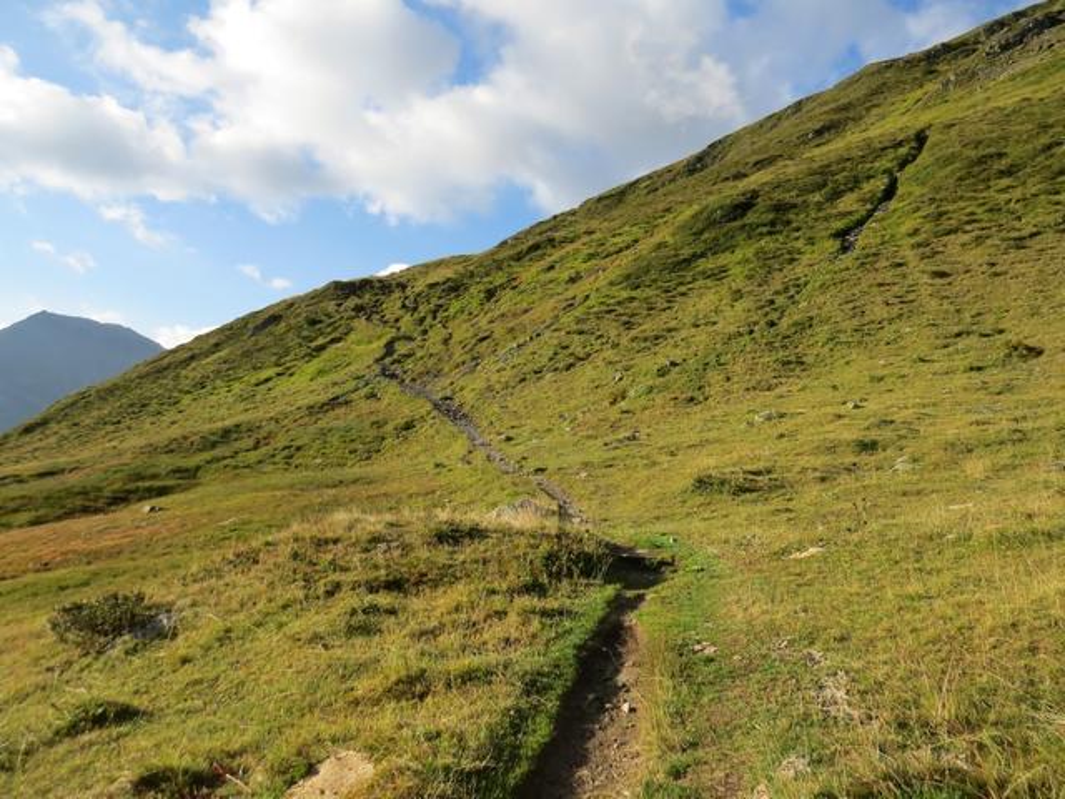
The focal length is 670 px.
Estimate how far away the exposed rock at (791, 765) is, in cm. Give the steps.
Opposite edges: (776, 769), (810, 769)
True size ≈ 36.5 cm
Apparent size = 810 − 776 = 34 px
Depth = focal length × true size ÷ apparent size = 670 × 36.5 ÷ 34 = 719.3 cm
